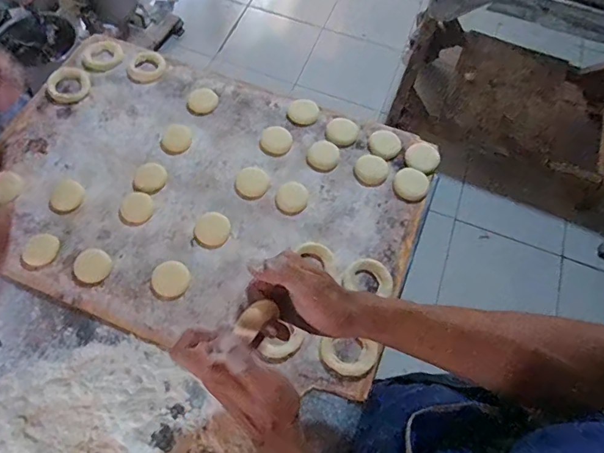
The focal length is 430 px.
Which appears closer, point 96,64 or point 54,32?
point 96,64

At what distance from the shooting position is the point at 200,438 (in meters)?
0.474

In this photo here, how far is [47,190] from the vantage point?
1.910ft

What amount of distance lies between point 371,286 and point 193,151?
31.6 centimetres

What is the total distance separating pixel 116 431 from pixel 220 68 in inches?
76.77

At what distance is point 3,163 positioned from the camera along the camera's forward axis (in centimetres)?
59.8

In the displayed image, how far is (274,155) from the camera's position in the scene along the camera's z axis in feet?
2.108

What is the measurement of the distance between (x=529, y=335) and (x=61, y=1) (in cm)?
203.8

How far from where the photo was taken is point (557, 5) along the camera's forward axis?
1197mm

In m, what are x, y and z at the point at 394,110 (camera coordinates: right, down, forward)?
(0.351, -0.447, 1.715)

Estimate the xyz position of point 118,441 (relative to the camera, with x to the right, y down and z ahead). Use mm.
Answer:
(-198, 231, 451)

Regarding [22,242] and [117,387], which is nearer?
[117,387]

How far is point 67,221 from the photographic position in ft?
1.848

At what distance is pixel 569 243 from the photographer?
64.53 inches

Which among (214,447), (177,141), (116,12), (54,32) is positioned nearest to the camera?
(214,447)

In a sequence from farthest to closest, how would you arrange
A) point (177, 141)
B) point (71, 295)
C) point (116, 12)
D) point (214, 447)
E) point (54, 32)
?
1. point (116, 12)
2. point (54, 32)
3. point (177, 141)
4. point (71, 295)
5. point (214, 447)

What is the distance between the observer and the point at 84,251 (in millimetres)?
544

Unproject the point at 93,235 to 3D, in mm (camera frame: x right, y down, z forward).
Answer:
(-280, 13, 559)

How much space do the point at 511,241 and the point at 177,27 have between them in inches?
66.54

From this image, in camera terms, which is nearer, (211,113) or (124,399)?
(124,399)

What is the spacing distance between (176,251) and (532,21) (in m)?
1.229

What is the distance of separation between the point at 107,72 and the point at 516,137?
1.573 meters

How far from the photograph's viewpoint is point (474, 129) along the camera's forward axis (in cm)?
180.7
